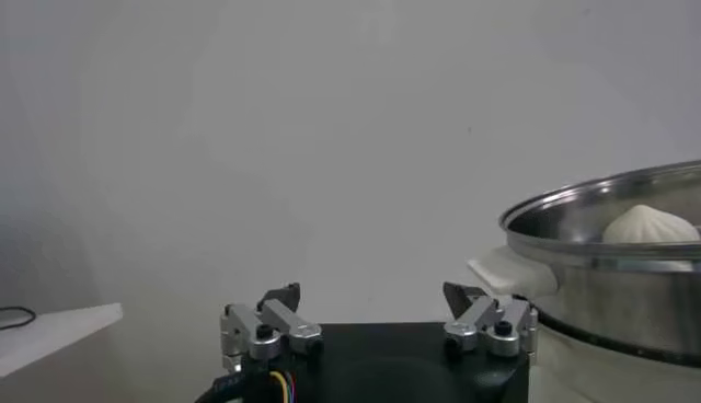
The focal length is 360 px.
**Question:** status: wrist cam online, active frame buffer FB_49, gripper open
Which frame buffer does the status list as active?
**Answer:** The active frame buffer is FB_49.

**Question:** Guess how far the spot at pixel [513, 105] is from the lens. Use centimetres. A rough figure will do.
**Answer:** around 60 cm

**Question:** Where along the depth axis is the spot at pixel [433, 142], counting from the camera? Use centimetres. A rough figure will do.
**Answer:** around 61 cm

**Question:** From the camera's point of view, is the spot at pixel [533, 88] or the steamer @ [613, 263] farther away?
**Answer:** the spot at pixel [533, 88]

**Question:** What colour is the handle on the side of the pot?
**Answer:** The handle is white.

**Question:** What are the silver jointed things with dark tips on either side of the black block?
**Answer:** They're the gripper's fingers.

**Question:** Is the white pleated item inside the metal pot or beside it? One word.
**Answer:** Inside

